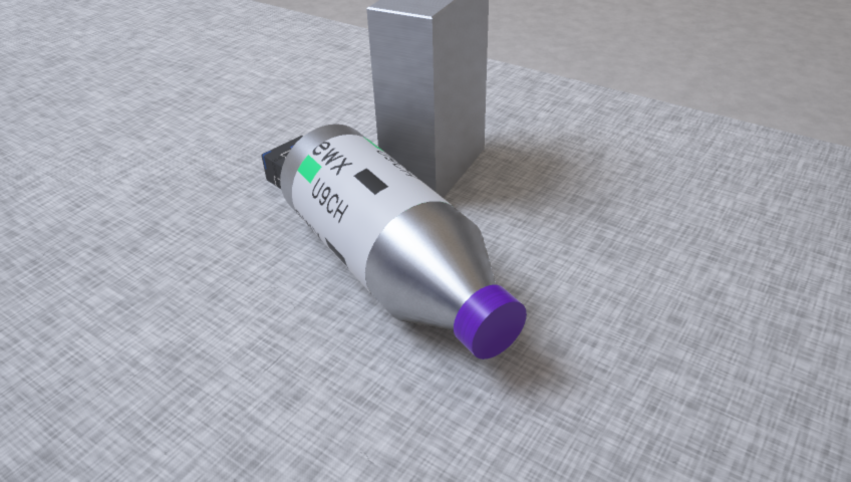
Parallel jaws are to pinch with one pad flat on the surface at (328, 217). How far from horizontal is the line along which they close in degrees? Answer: About 23°
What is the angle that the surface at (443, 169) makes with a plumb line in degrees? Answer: About 0°
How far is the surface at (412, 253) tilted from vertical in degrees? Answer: About 47°
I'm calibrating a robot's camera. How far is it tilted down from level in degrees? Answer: About 39°
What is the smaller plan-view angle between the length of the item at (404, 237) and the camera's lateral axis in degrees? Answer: About 55°
